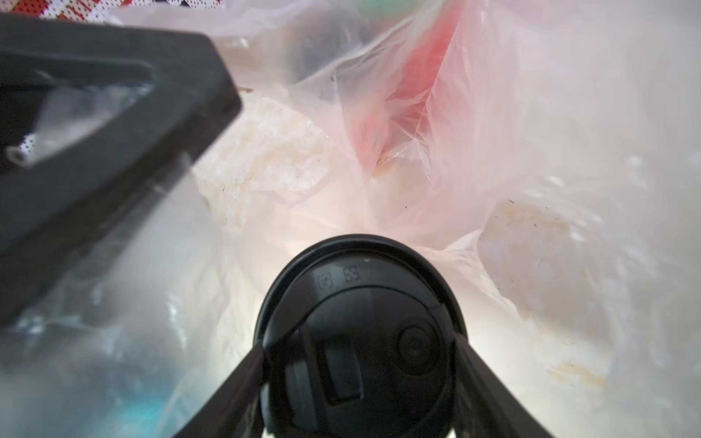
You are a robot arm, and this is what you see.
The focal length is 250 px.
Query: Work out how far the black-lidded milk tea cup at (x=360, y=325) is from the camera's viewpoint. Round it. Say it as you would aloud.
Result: nine centimetres
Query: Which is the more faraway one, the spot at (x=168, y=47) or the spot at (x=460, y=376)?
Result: the spot at (x=460, y=376)
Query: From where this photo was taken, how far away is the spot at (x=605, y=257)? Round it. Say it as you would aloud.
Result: twenty-four centimetres
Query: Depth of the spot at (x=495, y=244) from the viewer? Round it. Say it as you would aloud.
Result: twenty-eight centimetres
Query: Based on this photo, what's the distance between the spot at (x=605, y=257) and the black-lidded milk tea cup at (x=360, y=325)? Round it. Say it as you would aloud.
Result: twenty-nine centimetres
